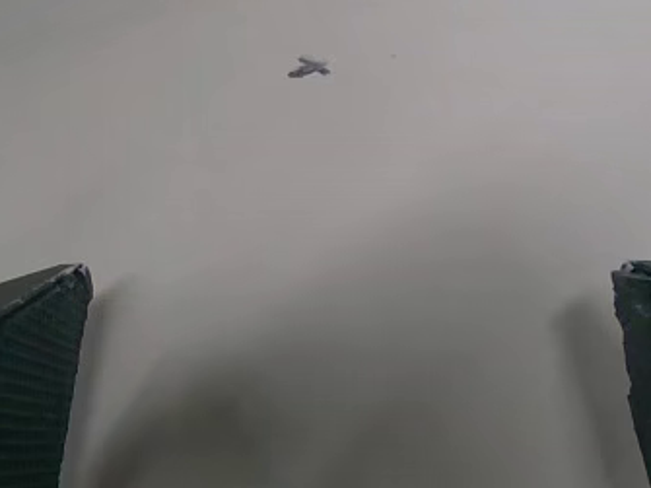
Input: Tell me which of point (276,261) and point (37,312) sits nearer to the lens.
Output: Point (37,312), by the look of it.
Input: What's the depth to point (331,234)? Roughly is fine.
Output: It's roughly 14 cm from the lens.
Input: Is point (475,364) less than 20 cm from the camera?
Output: yes
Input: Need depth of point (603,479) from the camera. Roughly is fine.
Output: About 11 cm.
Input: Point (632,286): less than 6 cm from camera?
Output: no
